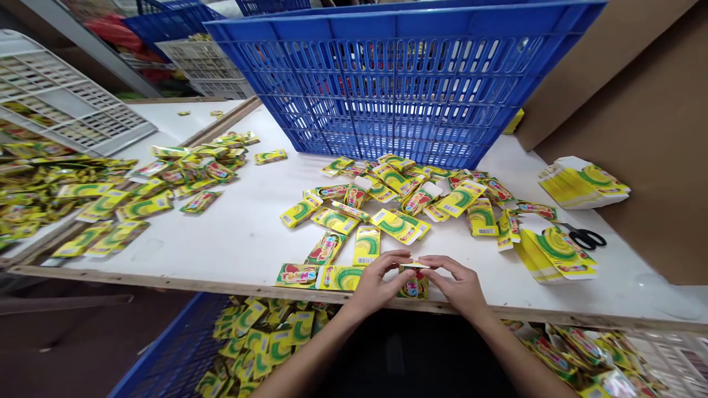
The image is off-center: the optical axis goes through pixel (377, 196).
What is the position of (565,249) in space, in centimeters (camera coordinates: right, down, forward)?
(35.0, 13.0, 32.8)

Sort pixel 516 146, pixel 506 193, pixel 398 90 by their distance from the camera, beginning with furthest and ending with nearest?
pixel 516 146
pixel 506 193
pixel 398 90

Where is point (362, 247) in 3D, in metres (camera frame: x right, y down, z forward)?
(-0.035, 0.149, 0.397)

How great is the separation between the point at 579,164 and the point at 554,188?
9.2 centimetres

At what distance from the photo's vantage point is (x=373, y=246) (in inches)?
15.63

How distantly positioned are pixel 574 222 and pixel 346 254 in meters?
0.568

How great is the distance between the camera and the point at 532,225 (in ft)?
1.241

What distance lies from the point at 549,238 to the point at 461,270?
220mm

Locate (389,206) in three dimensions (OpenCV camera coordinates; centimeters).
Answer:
(3.2, 3.3, 50.4)

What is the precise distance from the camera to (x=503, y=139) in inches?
27.32

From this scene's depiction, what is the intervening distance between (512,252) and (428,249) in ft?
0.608

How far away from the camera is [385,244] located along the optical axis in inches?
16.55

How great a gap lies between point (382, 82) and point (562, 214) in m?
0.612

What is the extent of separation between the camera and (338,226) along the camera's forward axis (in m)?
0.438

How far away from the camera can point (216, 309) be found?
657 mm

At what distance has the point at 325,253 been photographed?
0.396m

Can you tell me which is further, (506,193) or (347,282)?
(506,193)

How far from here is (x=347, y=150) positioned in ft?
2.028

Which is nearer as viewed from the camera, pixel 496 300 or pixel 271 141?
pixel 496 300

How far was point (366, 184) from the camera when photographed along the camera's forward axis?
1.456 feet

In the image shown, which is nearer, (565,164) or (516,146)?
(565,164)

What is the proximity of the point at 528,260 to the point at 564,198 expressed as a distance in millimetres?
265

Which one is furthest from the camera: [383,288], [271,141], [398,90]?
[271,141]
